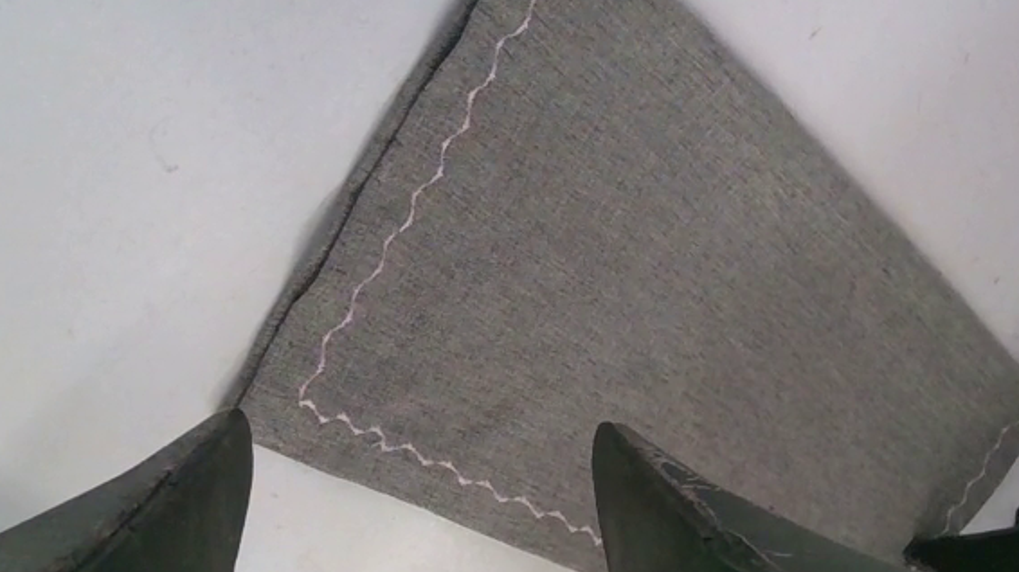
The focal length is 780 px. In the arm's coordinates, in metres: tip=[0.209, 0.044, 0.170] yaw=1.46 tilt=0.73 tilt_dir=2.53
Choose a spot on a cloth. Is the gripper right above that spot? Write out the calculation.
Cloth: at (611, 258)
Going straight down, the gripper lands at: (251, 295)
Error right in the image ≈ 0.165 m
Error up in the image ≈ 0.004 m
Image right, in the arm's axes = (cos(yaw), sin(yaw)) = (cos(1.46), sin(1.46)) = (0.111, 0.994)
Image up, in the arm's axes = (-sin(yaw), cos(yaw)) = (-0.994, 0.111)
Move = error right * image right + error up * image up = 0.165 * (0.111, 0.994) + 0.004 * (-0.994, 0.111) = (0.014, 0.164) m
Goal = tip + move = (0.209, 0.044) + (0.014, 0.164) = (0.223, 0.208) m
Distance to move = sqrt(0.014^2 + 0.164^2) = 0.165 m
Lined up (within 0.02 m)? 0.165 >= 0.02, so no
